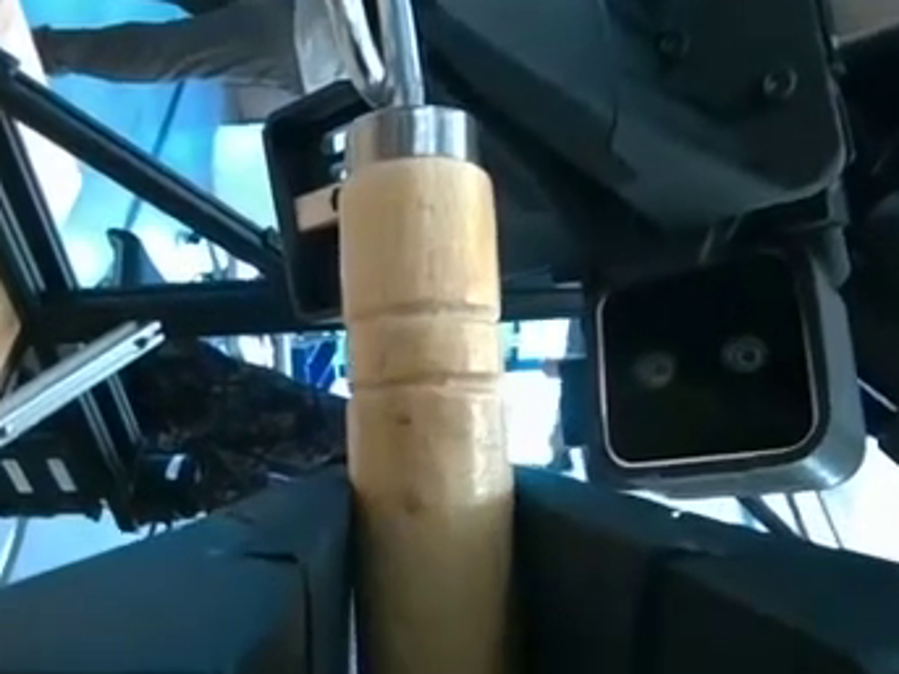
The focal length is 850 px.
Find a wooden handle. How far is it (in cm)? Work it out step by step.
Location: (418, 211)
Edges: (358, 495), (513, 487)
Apparent size = sqrt((513 - 358)^2 + (495 - 487)^2) = 155 px
True size: about 1.7 cm
Distance = focal length * true size / apparent size = 850 * 1.7 / 155 = 9.3 cm
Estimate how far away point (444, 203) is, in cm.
9.4
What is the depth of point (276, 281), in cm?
62.1
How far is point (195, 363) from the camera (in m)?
1.640
